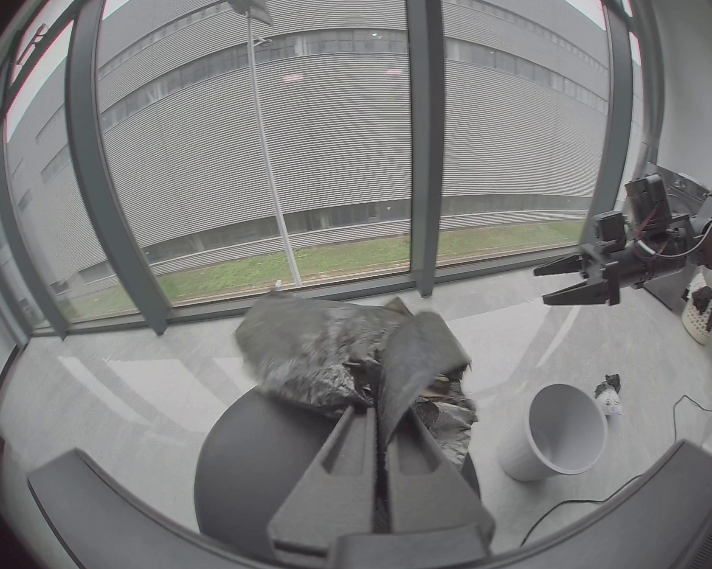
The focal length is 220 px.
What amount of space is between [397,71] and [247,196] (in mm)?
728

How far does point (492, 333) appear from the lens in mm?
747

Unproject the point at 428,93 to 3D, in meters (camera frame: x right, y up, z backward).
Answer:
(0.224, 0.624, -0.542)

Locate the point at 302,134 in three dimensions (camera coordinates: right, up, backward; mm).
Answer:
(-200, 528, -676)

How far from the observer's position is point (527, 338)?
696 mm

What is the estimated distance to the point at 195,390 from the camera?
66.7cm

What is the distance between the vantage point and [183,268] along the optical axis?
2.958 ft

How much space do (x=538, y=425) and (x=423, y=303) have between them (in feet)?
2.08

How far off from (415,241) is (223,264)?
867 millimetres

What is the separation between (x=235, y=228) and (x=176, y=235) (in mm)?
294

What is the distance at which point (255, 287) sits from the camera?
1.02 m

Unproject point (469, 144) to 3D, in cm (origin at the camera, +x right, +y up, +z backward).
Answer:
(46.8, 59.0, -74.2)

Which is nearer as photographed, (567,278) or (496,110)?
(496,110)

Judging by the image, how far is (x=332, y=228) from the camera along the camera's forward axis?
2.965 ft

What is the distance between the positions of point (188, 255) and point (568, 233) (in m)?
2.23

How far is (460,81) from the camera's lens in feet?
1.94

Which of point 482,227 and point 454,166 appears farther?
point 482,227

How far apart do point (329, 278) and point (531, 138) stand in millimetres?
1211

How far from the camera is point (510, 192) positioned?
2.882 ft

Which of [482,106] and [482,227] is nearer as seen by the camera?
[482,106]

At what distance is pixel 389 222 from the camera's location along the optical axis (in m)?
0.92
